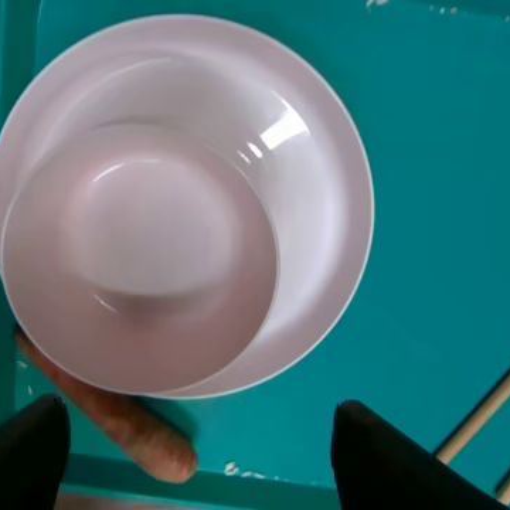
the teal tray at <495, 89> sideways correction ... Right by 146 millimetres.
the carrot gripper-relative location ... Left by 32 millimetres, down by 123 millimetres, forward by 109 millimetres.
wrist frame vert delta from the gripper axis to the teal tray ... Up by 47 millimetres.
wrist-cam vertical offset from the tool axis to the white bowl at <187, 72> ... Up by 54 millimetres.
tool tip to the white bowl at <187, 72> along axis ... 166 millimetres.
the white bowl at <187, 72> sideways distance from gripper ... Left by 7 millimetres.
